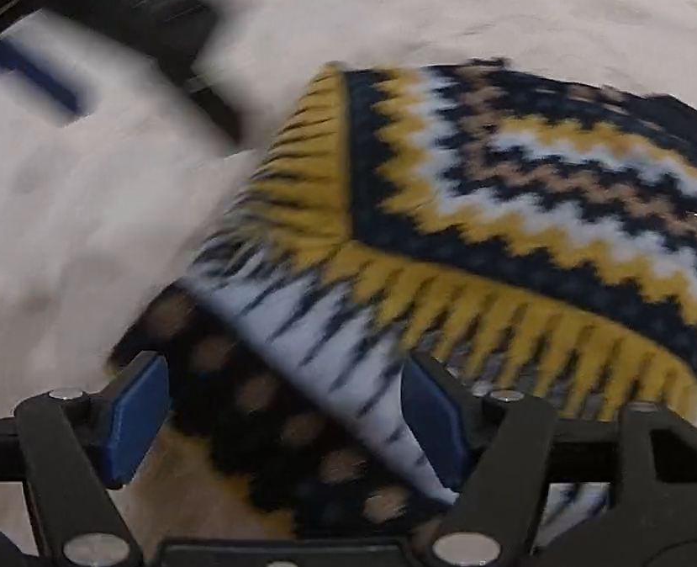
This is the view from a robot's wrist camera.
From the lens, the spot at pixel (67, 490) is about 6.7 centimetres away.
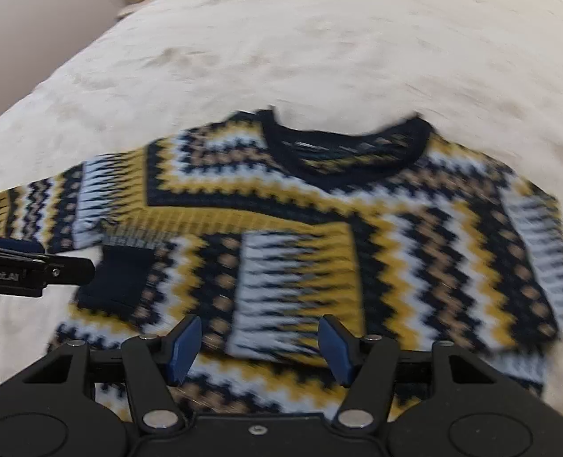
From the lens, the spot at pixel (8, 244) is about 12.7 centimetres away.
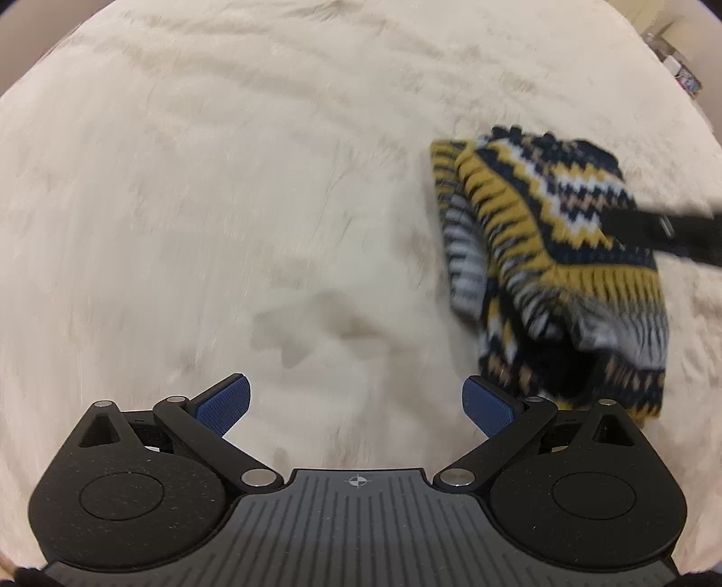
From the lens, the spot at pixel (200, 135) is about 23.3 centimetres away.
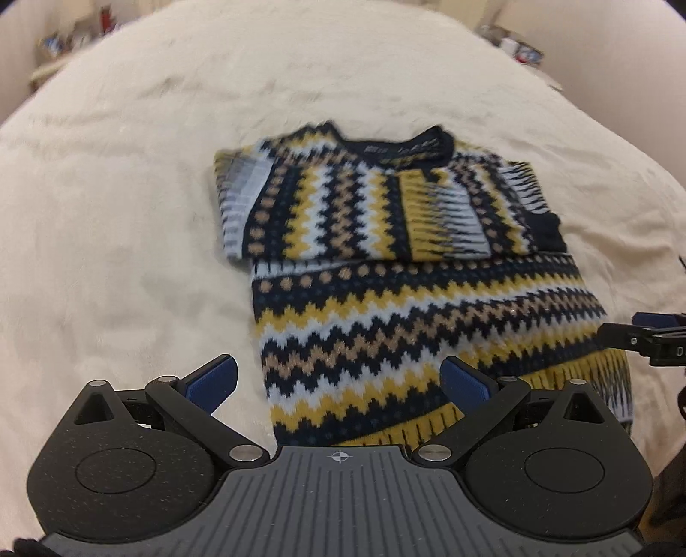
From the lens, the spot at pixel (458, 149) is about 40.3 centimetres away.
